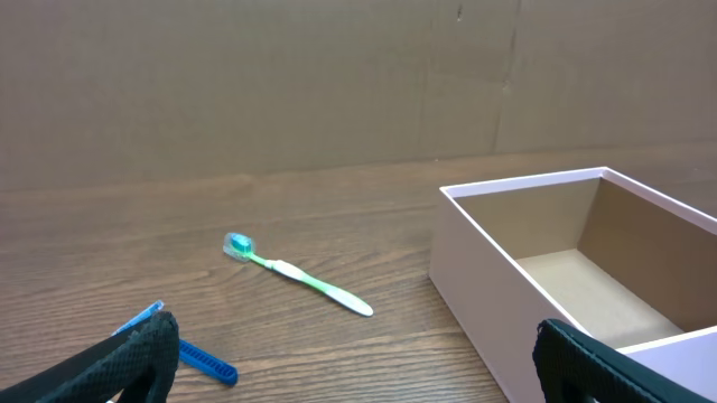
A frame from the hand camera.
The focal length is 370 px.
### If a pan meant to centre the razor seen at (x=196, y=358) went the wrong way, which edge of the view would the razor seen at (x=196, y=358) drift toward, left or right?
left

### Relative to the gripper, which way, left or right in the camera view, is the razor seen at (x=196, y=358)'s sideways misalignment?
left

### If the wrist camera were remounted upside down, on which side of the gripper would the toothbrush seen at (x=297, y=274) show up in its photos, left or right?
right

